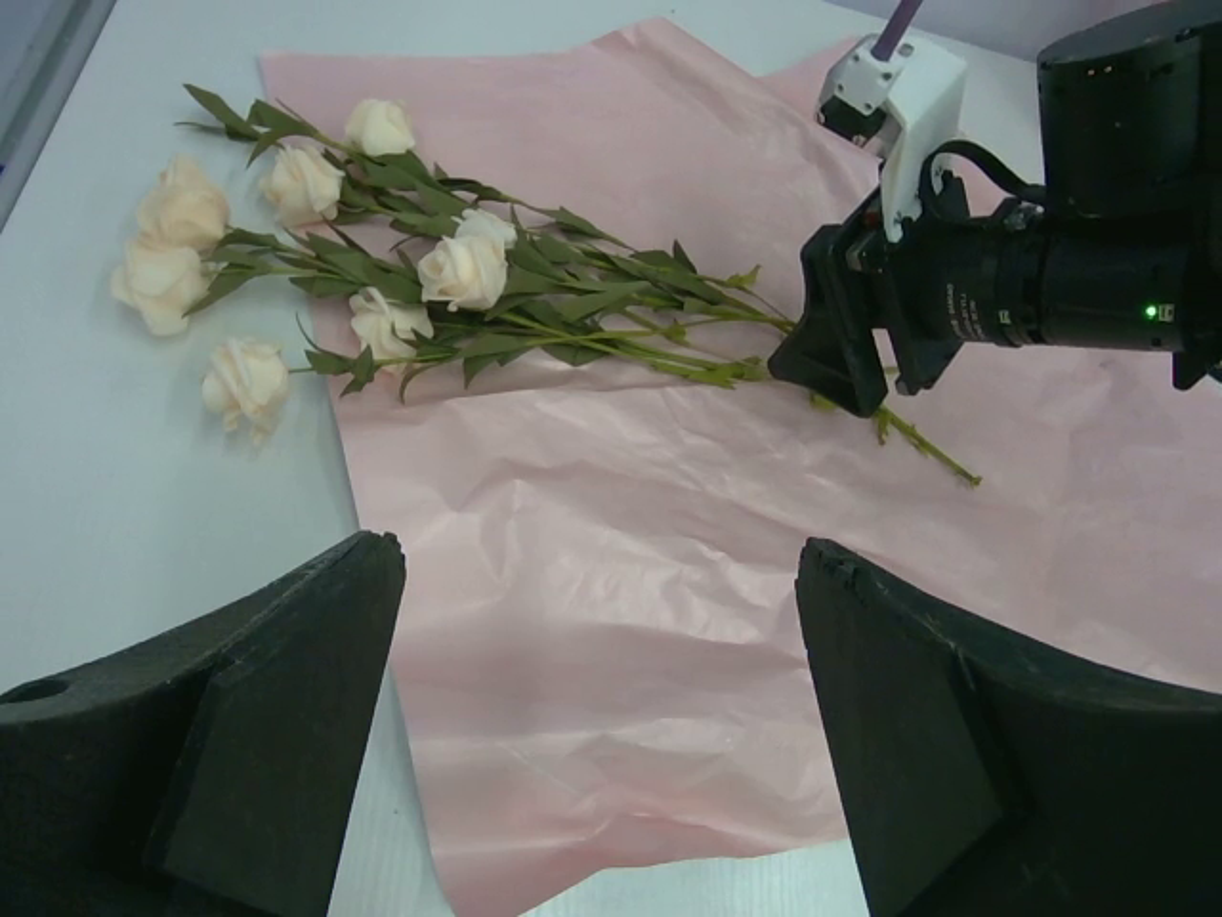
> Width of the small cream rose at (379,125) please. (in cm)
3.6
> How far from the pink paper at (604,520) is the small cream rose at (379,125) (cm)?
25.5
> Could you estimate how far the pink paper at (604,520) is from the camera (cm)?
38.3
